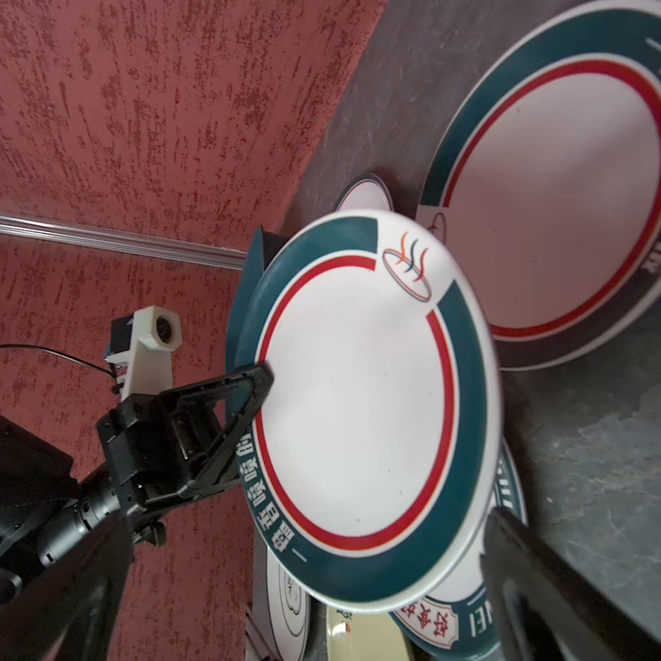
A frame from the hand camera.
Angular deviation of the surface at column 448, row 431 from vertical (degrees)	87
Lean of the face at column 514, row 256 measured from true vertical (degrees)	87
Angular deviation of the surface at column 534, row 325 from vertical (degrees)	69
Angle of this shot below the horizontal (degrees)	24
